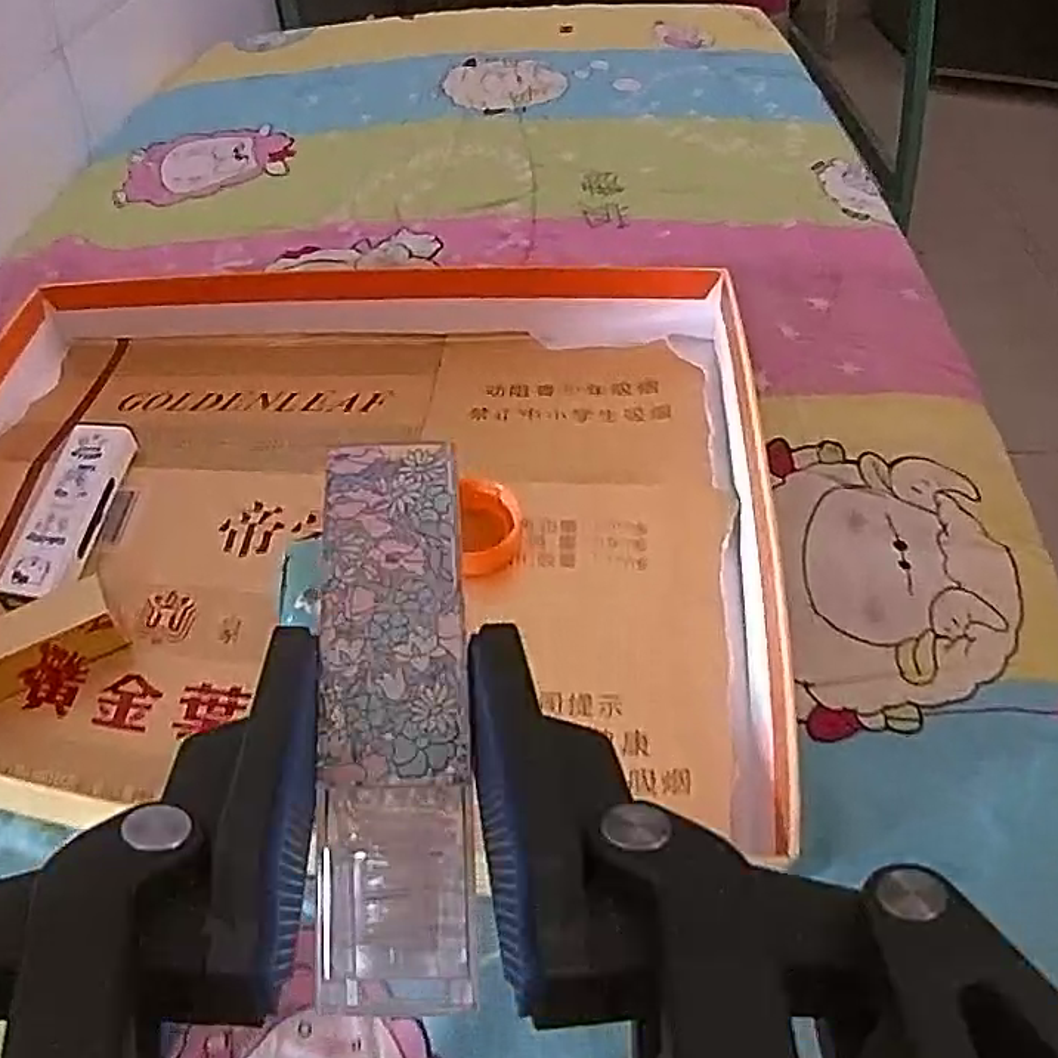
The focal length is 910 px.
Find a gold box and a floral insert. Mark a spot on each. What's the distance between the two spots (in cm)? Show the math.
Gold box: pixel (37, 658), depth ≈ 26.1 cm
Floral insert: pixel (396, 628), depth ≈ 11.8 cm
Offset in the image plane ≈ 12.2 cm
Depth offset = 26.1 − 11.8 = 14.3 cm
Straight-line distance = √(offset in the image plane² + depth offset²) = √(12.2² + 14.3²) = 18.8 cm
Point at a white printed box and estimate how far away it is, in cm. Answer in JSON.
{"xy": [64, 517], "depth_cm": 30.0}
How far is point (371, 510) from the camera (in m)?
0.13
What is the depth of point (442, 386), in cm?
34.6
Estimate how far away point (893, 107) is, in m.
1.67
